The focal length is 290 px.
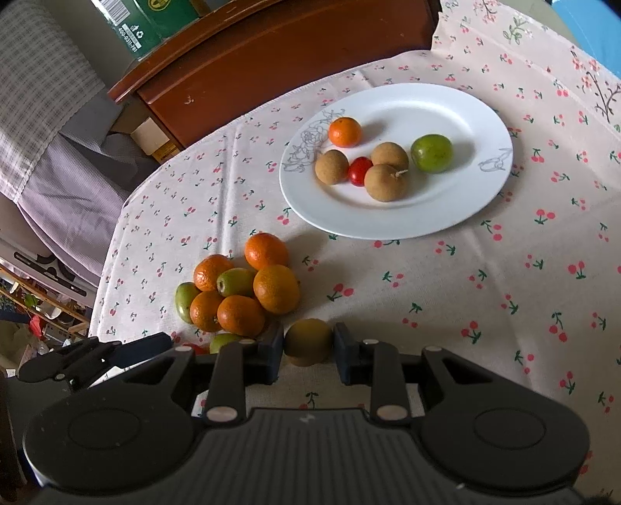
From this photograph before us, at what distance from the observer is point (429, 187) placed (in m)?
0.194

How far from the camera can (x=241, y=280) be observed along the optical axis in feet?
0.661

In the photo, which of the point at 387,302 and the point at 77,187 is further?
the point at 77,187

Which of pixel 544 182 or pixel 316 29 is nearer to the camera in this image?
pixel 544 182

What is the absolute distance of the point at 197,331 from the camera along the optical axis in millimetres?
222

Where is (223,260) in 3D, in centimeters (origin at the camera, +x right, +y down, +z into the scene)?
(-6.5, 0.0, 22.1)

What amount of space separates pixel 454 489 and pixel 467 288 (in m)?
0.140

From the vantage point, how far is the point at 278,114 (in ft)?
1.137

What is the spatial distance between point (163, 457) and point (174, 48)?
0.411m

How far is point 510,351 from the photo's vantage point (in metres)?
0.122

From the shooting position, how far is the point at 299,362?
138 millimetres

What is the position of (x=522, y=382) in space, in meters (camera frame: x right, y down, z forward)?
(0.114, 0.064, 0.111)

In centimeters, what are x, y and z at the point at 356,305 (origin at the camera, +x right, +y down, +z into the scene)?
(3.2, 2.8, 17.8)

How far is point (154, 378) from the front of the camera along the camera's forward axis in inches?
2.90

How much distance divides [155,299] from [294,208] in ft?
0.565

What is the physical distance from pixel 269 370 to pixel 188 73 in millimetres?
401

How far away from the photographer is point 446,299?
0.507 feet

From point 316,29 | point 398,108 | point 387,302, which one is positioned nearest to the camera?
point 387,302

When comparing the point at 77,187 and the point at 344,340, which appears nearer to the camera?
the point at 344,340

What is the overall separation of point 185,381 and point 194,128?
424 mm

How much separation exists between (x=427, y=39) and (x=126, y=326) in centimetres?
53.4

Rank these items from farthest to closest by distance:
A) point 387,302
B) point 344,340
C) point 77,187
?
point 77,187, point 387,302, point 344,340

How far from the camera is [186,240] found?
11.58 inches
